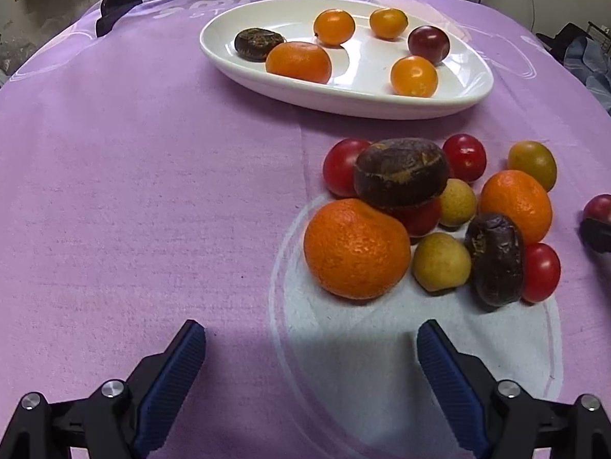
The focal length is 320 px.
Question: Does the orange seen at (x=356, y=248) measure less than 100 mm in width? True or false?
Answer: true

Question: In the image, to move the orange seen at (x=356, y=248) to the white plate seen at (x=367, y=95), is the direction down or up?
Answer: up

